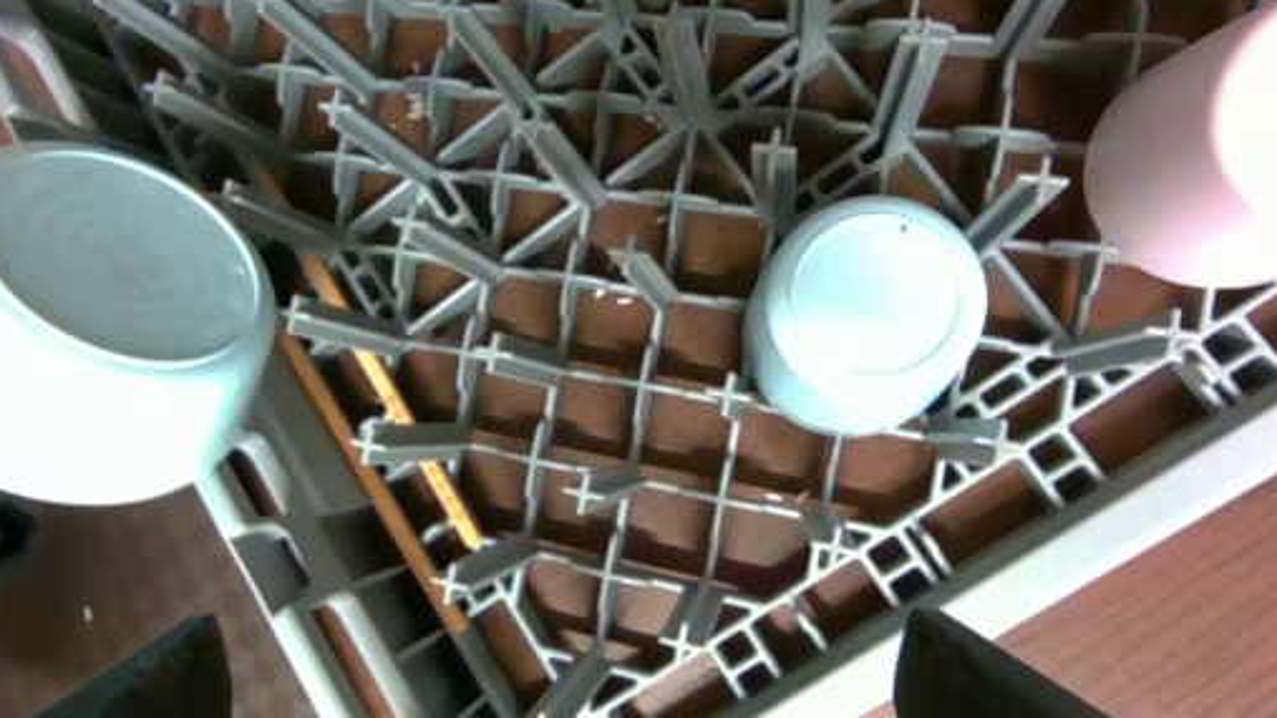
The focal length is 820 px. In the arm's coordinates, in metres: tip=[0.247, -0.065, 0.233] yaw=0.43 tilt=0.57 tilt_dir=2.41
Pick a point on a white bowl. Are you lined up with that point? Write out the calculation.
White bowl: at (865, 318)
Where the gripper would land: (720, 524)
Offset right in the image ~ 0.046 m
Offset up in the image ~ 0.062 m
Image right, in the arm's axes = (cos(yaw), sin(yaw)) = (cos(0.43), sin(0.43)) = (0.909, 0.417)
Image up, in the arm's axes = (-sin(yaw), cos(yaw)) = (-0.417, 0.909)
Move = offset right * image right + offset up * image up = 0.046 * (0.909, 0.417) + 0.062 * (-0.417, 0.909) = (0.016, 0.076) m
Goal = tip + move = (0.247, -0.065) + (0.016, 0.076) = (0.263, 0.011) m
Distance to move = sqrt(0.016**2 + 0.076**2) = 0.078 m
Lined up (within 0.02 m)? 0.078 >= 0.02, so no
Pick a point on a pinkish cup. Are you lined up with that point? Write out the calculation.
Pinkish cup: at (1235, 167)
Where the gripper would land: (720, 524)
Offset right in the image ~ 0.125 m
Offset up in the image ~ 0.091 m
Image right, in the arm's axes = (cos(yaw), sin(yaw)) = (cos(0.43), sin(0.43)) = (0.909, 0.417)
Image up, in the arm's axes = (-sin(yaw), cos(yaw)) = (-0.417, 0.909)
Move = offset right * image right + offset up * image up = 0.125 * (0.909, 0.417) + 0.091 * (-0.417, 0.909) = (0.076, 0.135) m
Goal = tip + move = (0.247, -0.065) + (0.076, 0.135) = (0.323, 0.070) m
Distance to move = sqrt(0.076**2 + 0.135**2) = 0.155 m
Lined up (within 0.02 m)? 0.155 >= 0.02, so no
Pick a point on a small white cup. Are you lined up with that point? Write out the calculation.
Small white cup: at (59, 308)
Where the gripper would land: (720, 524)
Offset right in the image ~ -0.166 m
Offset up in the image ~ 0.065 m
Image right, in the arm's axes = (cos(yaw), sin(yaw)) = (cos(0.43), sin(0.43)) = (0.909, 0.417)
Image up, in the arm's axes = (-sin(yaw), cos(yaw)) = (-0.417, 0.909)
Move = offset right * image right + offset up * image up = -0.166 * (0.909, 0.417) + 0.065 * (-0.417, 0.909) = (-0.178, -0.010) m
Goal = tip + move = (0.247, -0.065) + (-0.178, -0.010) = (0.069, -0.075) m
Distance to move = sqrt((-0.178)**2 + (-0.010)**2) = 0.178 m
Lined up (within 0.02 m)? 0.178 >= 0.02, so no
